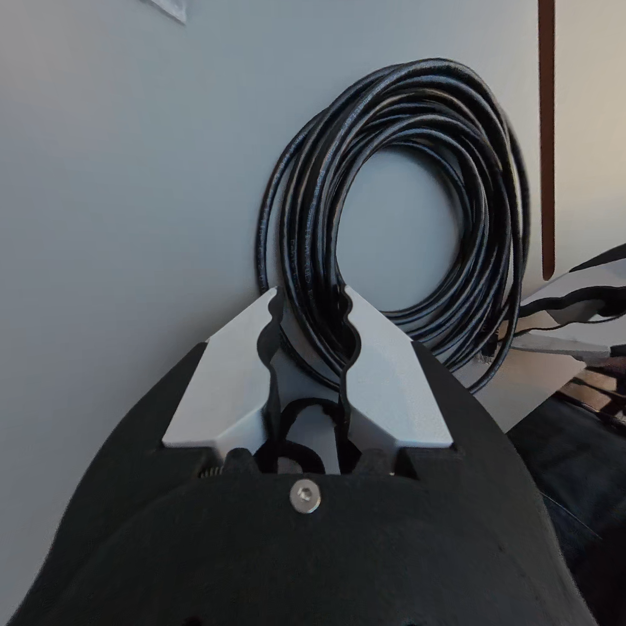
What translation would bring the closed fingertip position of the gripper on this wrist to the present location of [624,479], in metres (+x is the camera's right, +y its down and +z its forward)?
(0.311, 0.180, 0.108)

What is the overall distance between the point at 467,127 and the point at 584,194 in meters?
0.194

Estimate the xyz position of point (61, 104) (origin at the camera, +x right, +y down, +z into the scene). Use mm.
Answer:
(-103, -85, 107)

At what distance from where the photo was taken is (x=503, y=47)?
0.184m

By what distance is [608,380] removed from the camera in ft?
6.509

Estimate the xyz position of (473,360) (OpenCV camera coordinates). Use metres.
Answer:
(0.152, 0.045, 0.247)

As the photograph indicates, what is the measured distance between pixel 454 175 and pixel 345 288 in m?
0.126

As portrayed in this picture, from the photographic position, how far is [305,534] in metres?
0.045

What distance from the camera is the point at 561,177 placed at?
0.239 metres

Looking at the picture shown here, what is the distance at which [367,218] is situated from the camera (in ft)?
0.567

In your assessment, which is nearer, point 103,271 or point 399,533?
point 399,533

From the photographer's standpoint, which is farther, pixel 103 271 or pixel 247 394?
pixel 103 271

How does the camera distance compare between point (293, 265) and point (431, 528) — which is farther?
point (293, 265)

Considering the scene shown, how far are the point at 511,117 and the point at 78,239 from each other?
0.294 metres

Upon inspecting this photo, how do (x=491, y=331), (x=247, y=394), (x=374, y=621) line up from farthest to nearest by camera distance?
(x=491, y=331) > (x=247, y=394) > (x=374, y=621)

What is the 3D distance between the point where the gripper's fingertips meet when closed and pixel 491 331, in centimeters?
16.9

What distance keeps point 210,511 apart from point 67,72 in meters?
0.166

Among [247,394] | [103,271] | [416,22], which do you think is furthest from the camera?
[416,22]

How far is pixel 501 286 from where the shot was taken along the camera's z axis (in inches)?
8.60

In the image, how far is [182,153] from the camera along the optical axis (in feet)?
0.415

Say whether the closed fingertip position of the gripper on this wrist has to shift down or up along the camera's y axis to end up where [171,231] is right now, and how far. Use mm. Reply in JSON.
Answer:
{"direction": "up", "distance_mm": 26}

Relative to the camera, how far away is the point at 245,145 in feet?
0.446

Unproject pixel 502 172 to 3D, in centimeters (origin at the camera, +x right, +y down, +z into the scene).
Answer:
(13.4, -9.9, 18.6)

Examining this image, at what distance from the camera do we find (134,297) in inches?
5.18

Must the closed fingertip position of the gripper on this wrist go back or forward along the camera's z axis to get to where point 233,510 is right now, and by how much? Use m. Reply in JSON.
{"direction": "back", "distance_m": 0.104}

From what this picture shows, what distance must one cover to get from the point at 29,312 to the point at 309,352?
0.140 m

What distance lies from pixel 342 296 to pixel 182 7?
0.144m
